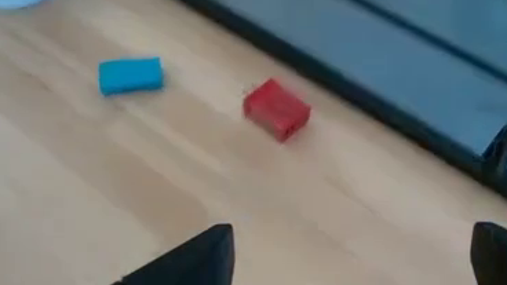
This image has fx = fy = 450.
1. The arm sets a ruler down so it separates the red block at (277, 109) from the teal block at (127, 75). Which side of the ruler is the red block at (277, 109) on in the image, right or left?
right
2. If a vertical crop line were drawn between the red block at (277, 109) and the teal block at (127, 75), which side, right or left, should you keep to retain the teal block at (127, 75)?
left
